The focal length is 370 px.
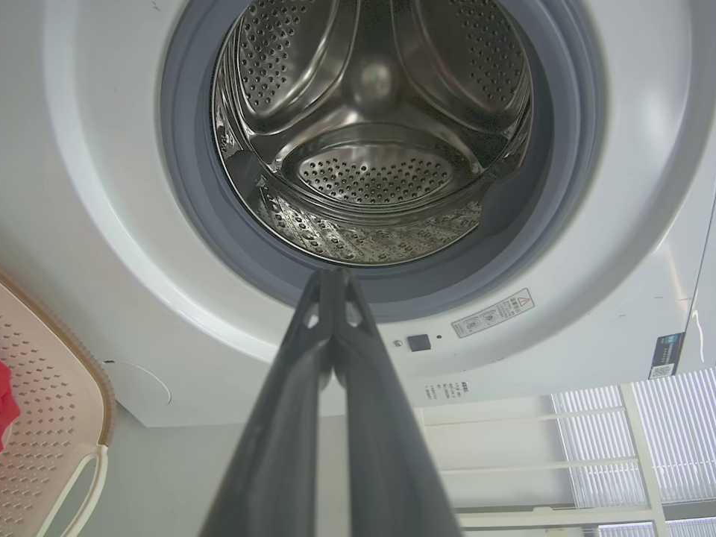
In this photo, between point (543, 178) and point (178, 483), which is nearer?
point (543, 178)

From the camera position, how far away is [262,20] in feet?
1.854

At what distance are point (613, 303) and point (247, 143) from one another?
2.025 feet

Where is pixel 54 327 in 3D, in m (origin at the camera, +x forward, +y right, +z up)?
(0.349, -0.306, -0.060)

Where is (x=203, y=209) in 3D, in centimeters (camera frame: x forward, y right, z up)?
(33.3, -14.5, 5.4)

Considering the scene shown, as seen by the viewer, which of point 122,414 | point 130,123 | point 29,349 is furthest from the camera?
point 122,414

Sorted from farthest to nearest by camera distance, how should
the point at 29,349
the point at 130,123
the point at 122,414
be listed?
the point at 122,414 → the point at 29,349 → the point at 130,123

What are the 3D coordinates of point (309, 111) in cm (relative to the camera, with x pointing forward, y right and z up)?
(64.3, -8.7, 28.0)

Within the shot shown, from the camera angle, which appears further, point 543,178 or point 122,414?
point 122,414

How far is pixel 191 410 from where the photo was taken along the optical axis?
1.661 feet

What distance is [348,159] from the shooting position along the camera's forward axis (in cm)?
69.7

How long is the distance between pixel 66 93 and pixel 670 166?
46.6 centimetres

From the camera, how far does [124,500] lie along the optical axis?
52.7cm

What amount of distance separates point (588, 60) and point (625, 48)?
22 mm

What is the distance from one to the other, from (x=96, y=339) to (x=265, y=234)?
0.815 ft

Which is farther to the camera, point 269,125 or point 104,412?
point 269,125

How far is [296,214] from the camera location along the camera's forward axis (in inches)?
27.64

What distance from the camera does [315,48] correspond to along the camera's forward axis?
0.584m

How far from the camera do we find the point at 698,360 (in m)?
0.375

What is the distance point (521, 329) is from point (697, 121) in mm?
220

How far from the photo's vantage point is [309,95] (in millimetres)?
625

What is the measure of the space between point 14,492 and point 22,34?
42.5cm

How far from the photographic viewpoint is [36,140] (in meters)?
0.281
